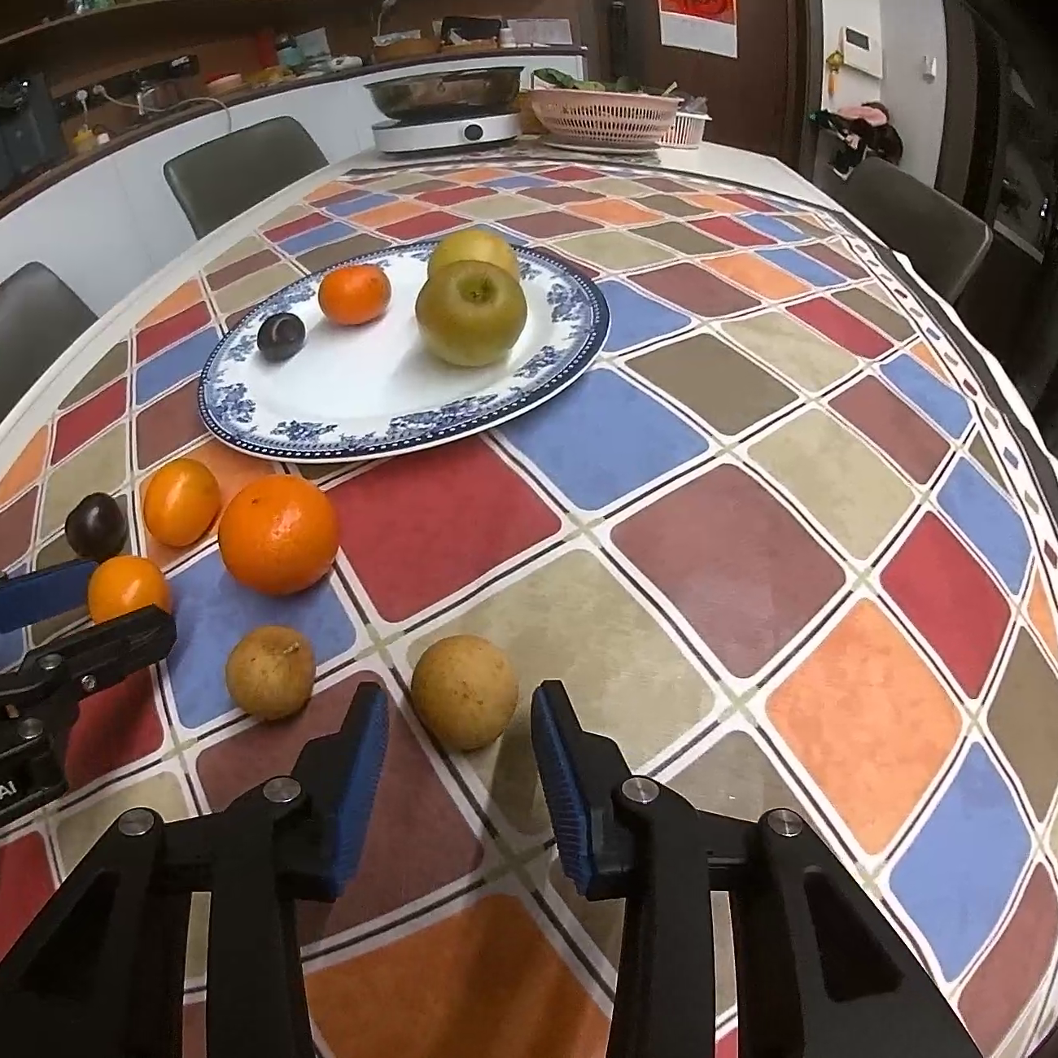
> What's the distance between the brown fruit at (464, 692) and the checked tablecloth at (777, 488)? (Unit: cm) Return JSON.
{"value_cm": 14.2}
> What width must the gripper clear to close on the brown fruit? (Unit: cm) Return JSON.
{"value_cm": 2.8}
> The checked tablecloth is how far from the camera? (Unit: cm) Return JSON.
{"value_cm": 16.3}
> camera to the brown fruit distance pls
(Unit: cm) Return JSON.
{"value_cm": 11.6}
